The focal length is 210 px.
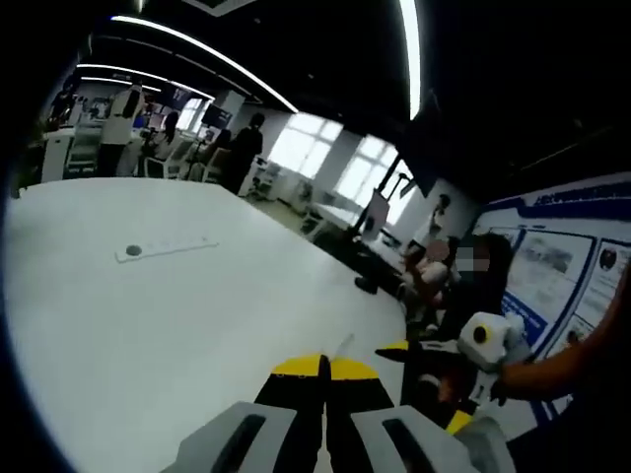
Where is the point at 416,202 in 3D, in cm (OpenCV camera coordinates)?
(193.1, -116.4, 407.5)

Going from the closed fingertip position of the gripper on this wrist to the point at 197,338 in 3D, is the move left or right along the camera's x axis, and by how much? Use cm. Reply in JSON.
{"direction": "left", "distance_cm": 18.8}

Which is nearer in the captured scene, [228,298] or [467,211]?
[228,298]

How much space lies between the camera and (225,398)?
195mm

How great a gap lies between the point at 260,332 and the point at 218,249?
0.272 metres

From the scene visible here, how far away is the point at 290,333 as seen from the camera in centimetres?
37.0

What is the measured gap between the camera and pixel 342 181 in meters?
4.643

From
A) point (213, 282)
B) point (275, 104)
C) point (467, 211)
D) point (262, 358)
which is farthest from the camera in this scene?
point (275, 104)

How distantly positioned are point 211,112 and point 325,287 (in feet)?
11.502

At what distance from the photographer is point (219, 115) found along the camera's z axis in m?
2.535

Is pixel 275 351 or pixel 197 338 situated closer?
pixel 197 338

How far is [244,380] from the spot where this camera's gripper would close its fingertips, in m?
0.196

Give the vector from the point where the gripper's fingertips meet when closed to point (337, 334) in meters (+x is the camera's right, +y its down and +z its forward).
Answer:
(0.028, 0.120, 0.312)

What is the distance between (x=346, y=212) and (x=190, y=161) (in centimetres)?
283.8

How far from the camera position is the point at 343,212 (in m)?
2.804

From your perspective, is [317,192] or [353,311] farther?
[317,192]

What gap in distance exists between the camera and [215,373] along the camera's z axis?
0.218 metres

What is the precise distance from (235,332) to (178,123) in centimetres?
705.8

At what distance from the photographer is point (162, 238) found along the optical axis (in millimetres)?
387

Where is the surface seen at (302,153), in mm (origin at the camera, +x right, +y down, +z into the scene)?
(-612, -2635, 4828)

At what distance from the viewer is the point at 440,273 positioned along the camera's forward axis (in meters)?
1.535

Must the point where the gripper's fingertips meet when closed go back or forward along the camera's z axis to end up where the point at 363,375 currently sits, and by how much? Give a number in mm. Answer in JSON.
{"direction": "back", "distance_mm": 45}

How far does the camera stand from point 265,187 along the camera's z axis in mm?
4498

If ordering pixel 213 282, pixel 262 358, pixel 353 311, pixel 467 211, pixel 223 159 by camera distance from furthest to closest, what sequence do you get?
pixel 467 211 → pixel 223 159 → pixel 353 311 → pixel 213 282 → pixel 262 358

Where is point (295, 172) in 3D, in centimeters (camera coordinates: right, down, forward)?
(-78.0, -211.3, 492.7)

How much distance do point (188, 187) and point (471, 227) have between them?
4565mm

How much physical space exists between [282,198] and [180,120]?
4.294 meters
